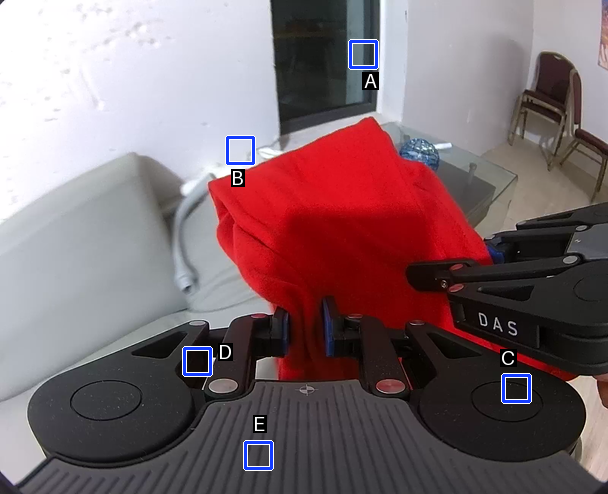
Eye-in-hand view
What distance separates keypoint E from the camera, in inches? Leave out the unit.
1.6
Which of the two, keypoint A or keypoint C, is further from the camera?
keypoint A
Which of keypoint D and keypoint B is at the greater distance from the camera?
keypoint B
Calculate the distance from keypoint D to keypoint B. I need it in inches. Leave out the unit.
22.8
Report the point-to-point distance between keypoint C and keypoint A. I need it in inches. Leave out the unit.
40.5
